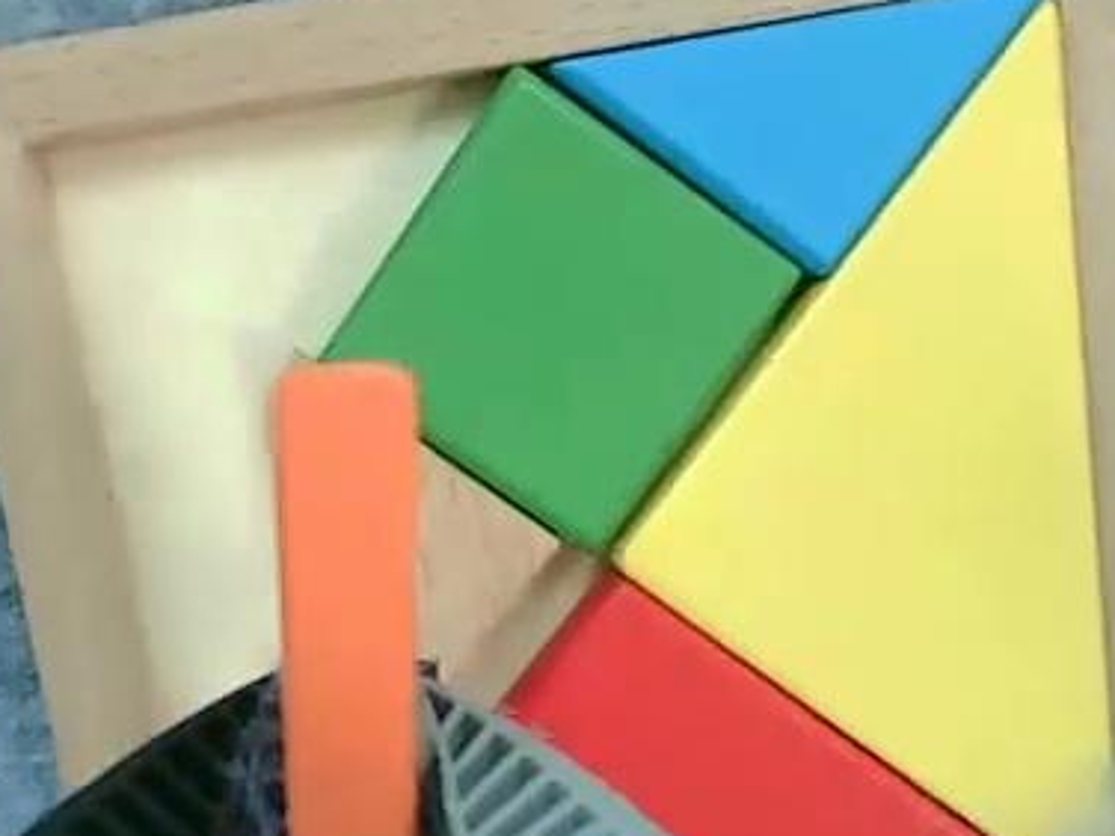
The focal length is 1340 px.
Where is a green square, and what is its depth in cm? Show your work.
Position in the image: (567, 294)
Opposite edges: (454, 461), (665, 170)
Span in the image = sqrt((665 - 454)^2 + (461 - 170)^2) = 359 px
True span: about 3.5 cm
Distance from the camera = focal length * true span / span in the image = 1340 * 3.5 / 359 = 13.1 cm
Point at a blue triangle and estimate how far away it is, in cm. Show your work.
Position in the image: (819, 102)
Opposite edges: (796, 21), (836, 255)
Span in the image = sqrt((836 - 796)^2 + (255 - 21)^2) = 237 px
True span: about 2.3 cm
Distance from the camera = focal length * true span / span in the image = 1340 * 2.3 / 237 = 13.0 cm
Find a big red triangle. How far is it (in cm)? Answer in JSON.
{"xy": [775, 784], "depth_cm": 14.2}
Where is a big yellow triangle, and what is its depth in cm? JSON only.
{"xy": [923, 505], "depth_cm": 13.7}
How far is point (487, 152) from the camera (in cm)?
13.2
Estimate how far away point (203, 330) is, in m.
0.143
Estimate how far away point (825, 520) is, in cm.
13.7
